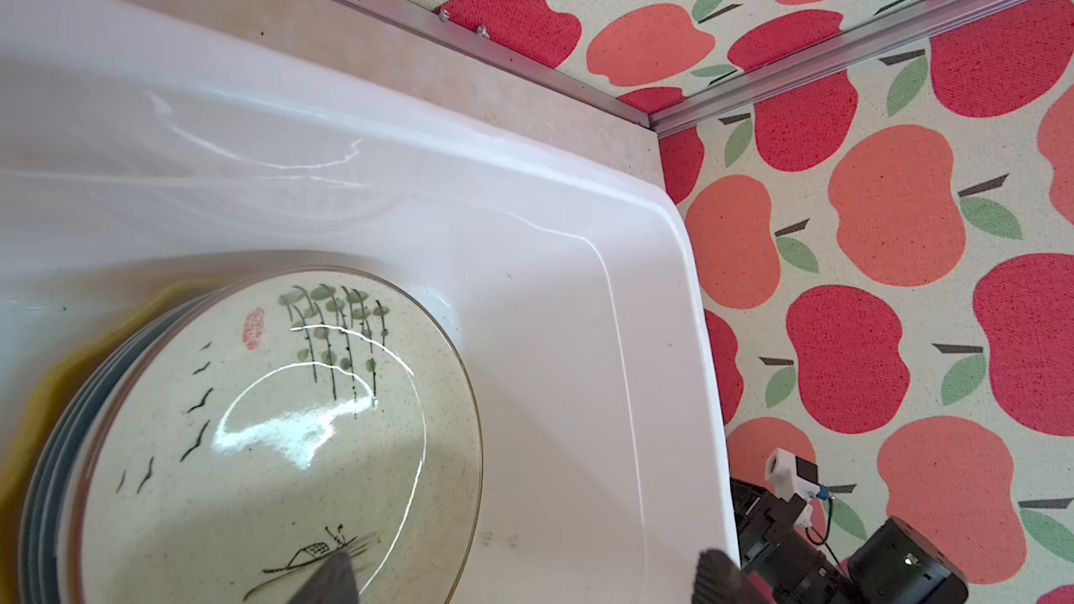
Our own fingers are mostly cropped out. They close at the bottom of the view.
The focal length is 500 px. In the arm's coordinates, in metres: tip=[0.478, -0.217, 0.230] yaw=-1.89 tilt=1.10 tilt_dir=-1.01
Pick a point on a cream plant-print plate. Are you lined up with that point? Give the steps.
Cream plant-print plate: pixel (288, 441)
Going straight down, the gripper lands at: (203, 508)
Gap right in the picture ≈ 0.030 m
Gap up in the picture ≈ 0.024 m
Picture right, in the arm's axes = (cos(yaw), sin(yaw)) = (cos(-1.89), sin(-1.89)) = (-0.314, -0.949)
Picture up, in the arm's axes = (-sin(yaw), cos(yaw)) = (0.949, -0.314)
Move = gap right · picture right + gap up · picture up = 0.030 · (-0.314, -0.949) + 0.024 · (0.949, -0.314) = (0.013, -0.036) m
Goal = tip + move = (0.478, -0.217) + (0.013, -0.036) = (0.491, -0.253) m
Distance to move = √(0.013² + (-0.036)²) = 0.038 m
Lined up (within 0.02 m)? 0.038 ≥ 0.02, so no
